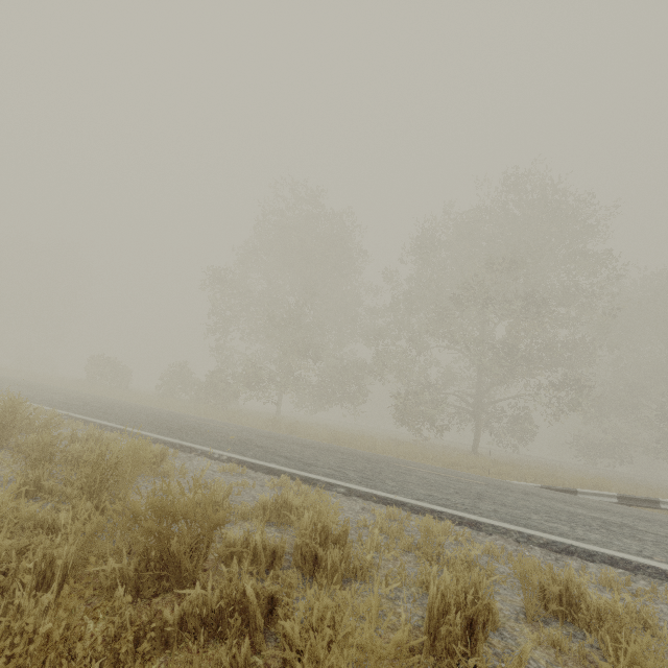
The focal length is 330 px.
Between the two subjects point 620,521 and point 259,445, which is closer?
point 620,521

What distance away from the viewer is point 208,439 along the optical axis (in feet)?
25.7

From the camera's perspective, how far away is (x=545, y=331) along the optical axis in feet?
70.1

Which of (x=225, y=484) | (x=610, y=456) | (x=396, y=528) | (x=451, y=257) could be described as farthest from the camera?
(x=610, y=456)

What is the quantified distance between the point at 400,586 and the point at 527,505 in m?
4.76

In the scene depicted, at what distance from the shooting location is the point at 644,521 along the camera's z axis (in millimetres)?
6582

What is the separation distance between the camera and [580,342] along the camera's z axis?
23484 millimetres

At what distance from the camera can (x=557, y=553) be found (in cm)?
429

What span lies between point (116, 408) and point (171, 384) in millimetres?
15065

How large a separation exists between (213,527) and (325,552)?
103 centimetres

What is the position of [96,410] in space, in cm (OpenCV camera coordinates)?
(-696, 225, 979)

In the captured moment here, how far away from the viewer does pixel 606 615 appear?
7.39 feet

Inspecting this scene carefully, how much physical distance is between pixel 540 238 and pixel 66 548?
982 inches

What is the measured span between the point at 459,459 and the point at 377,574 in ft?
45.0

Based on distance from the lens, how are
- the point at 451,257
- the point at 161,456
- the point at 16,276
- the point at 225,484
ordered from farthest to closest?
the point at 16,276
the point at 451,257
the point at 161,456
the point at 225,484

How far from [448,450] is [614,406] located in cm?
1566

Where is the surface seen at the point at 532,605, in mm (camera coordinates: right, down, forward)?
(1514, 2070, 2543)

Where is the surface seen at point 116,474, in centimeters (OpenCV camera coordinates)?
(-210, 136, 323)

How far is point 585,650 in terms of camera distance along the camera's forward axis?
7.25 feet

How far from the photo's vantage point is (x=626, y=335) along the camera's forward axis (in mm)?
27969

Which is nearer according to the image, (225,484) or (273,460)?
(225,484)

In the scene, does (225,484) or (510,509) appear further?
(510,509)

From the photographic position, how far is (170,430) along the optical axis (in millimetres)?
8336
